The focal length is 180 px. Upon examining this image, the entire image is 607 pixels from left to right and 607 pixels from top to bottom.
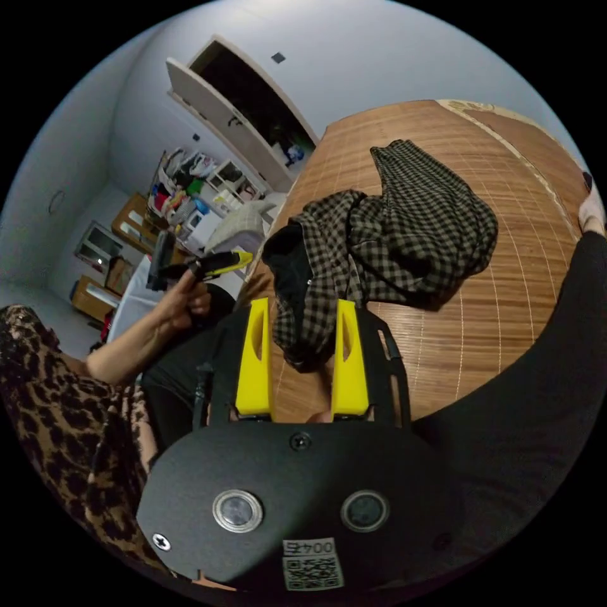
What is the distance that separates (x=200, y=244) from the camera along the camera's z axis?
7.095 feet

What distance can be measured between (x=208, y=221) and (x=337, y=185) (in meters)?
2.369

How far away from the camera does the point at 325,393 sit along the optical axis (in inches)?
9.62

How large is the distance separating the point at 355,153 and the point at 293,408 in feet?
2.559

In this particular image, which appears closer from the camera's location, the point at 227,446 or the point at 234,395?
the point at 227,446

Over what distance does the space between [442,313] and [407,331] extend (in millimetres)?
57

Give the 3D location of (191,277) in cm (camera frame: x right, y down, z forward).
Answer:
(-19.3, -5.1, 26.4)

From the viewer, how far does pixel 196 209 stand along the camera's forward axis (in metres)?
1.967

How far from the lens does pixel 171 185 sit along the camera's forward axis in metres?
1.756

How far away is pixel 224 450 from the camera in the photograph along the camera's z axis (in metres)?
0.040

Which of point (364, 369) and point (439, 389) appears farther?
point (439, 389)

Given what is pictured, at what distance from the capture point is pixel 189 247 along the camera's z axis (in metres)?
2.314

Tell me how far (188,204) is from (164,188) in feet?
2.307

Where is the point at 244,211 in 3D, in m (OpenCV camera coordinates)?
(-0.350, -0.558, 0.906)

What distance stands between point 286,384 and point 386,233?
0.928 feet

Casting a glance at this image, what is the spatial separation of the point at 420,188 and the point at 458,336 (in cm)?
29.4

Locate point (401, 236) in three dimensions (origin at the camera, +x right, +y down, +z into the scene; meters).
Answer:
(0.125, -0.092, 0.199)

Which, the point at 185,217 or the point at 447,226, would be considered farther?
the point at 185,217

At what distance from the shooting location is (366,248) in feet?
0.782

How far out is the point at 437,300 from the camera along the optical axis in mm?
209

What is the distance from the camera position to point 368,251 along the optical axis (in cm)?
23.9

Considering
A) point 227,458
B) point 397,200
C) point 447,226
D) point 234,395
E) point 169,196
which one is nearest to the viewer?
point 227,458

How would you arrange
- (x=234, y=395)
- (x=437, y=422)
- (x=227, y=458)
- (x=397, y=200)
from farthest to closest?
(x=397, y=200)
(x=437, y=422)
(x=234, y=395)
(x=227, y=458)
